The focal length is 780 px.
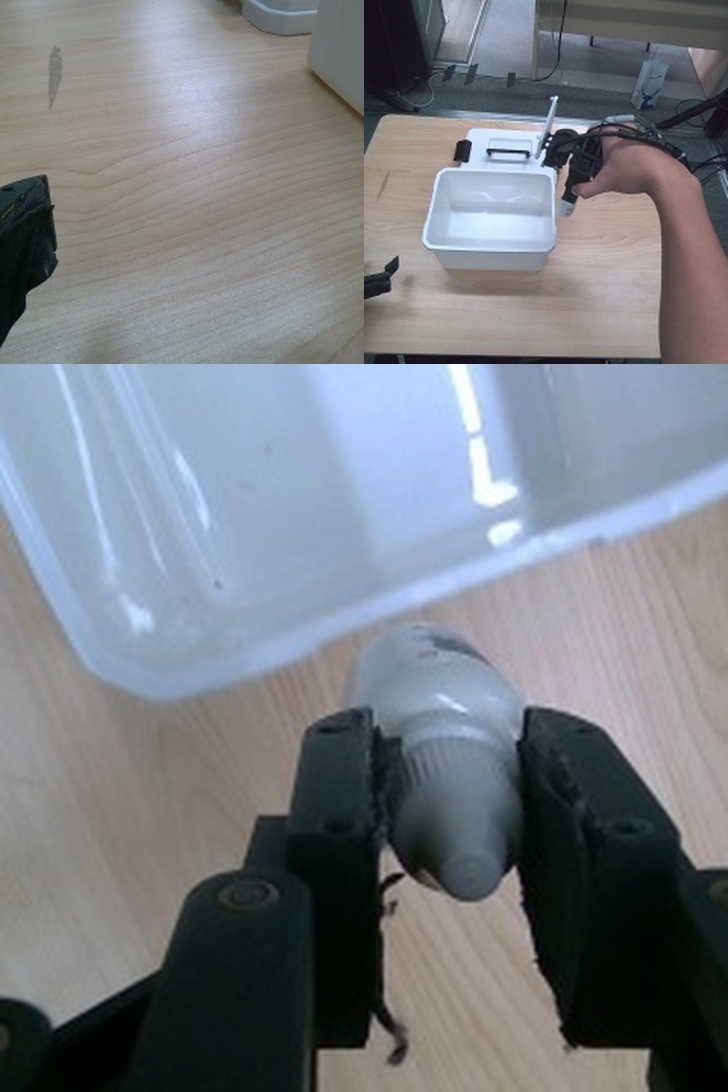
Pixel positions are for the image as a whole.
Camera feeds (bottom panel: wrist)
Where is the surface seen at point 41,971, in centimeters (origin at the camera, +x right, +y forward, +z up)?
(-13.8, 33.6, -10.5)

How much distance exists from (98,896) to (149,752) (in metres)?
0.07

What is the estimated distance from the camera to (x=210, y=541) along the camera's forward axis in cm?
29.8

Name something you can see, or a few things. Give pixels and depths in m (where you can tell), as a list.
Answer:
- small white-grey bottle (449,777)
- bin (346,466): 0.293 m

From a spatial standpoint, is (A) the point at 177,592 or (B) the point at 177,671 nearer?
(B) the point at 177,671

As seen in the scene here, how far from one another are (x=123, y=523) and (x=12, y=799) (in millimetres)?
121

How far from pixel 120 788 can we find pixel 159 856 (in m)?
0.03

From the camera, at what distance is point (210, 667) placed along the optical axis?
0.18 meters

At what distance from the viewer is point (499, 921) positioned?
33.8 cm

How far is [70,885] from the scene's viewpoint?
1.077ft

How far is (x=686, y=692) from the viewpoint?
0.32m

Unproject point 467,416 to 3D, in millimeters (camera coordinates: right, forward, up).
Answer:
(39, 290, 116)

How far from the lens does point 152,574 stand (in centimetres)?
29.9

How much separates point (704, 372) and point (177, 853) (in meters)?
0.26

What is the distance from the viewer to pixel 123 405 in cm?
28.6

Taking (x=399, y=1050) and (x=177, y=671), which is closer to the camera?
(x=177, y=671)

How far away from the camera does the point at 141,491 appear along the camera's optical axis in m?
0.29

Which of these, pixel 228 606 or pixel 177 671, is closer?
pixel 177 671
